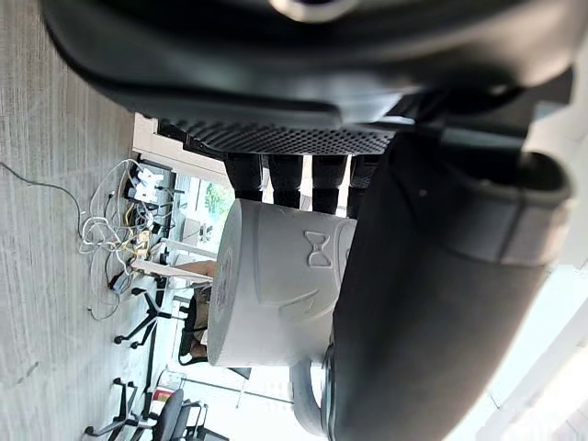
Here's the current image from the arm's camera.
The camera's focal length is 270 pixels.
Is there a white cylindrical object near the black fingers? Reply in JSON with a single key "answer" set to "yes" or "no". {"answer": "yes"}
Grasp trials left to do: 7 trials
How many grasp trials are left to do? 7 trials
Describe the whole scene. A black robotic hand is up close, with its fingers and thumb around a white cup-like object that has raised shapes on its side. Behind it is a bright, office-like room turned sideways, with a grey floor, loose cables, wheeled chairs and a window.
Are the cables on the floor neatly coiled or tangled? The cables on the floor are tangled.
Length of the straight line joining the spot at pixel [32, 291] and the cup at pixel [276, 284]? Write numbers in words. One thousand four hundred seventy-one millimetres.
